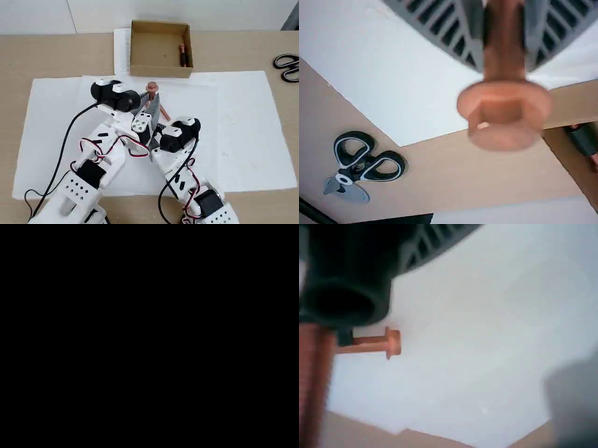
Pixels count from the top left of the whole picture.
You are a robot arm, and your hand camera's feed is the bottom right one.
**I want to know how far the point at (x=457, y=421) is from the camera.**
17.6cm.

